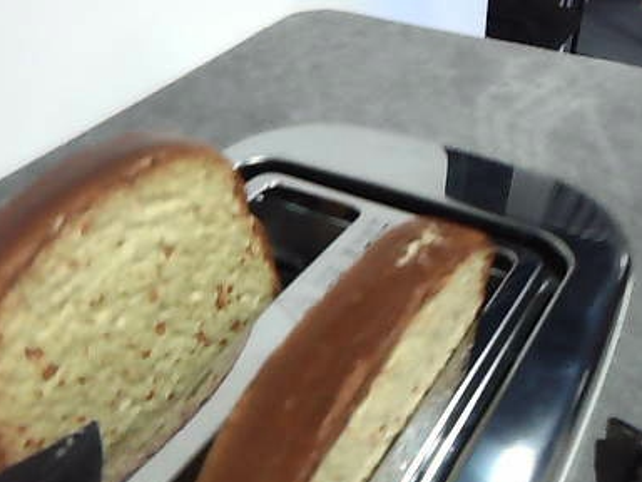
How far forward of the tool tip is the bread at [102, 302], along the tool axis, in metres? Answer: 0.058 metres in the pointing direction.
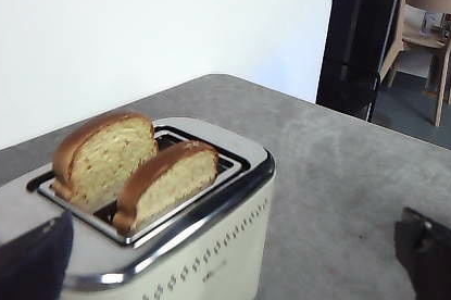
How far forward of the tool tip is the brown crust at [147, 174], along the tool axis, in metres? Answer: 0.212 metres in the pointing direction.
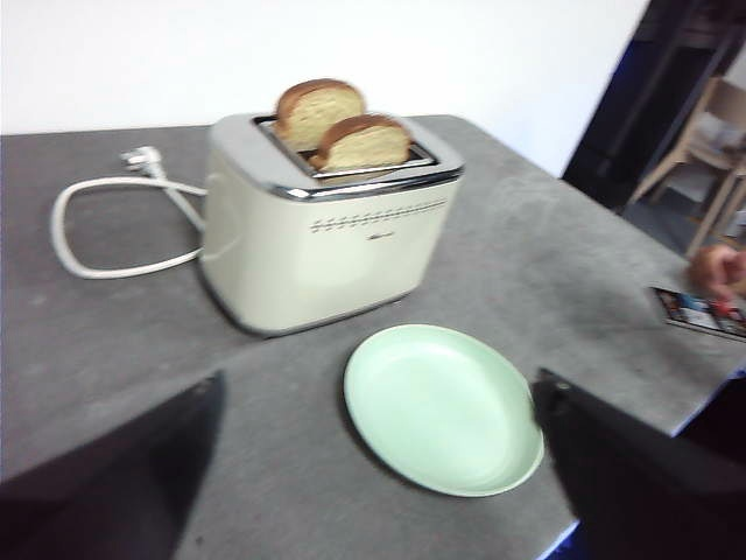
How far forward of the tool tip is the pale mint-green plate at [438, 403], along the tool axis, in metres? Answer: 0.336 metres in the pointing direction.
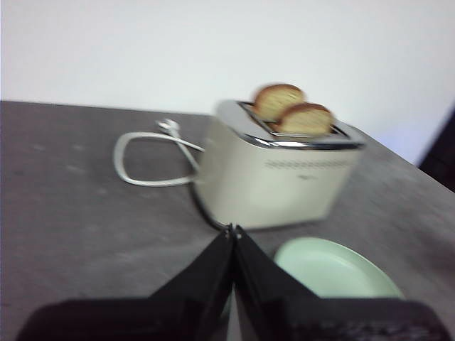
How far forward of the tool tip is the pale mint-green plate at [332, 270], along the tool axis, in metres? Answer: 0.307 metres in the pointing direction.
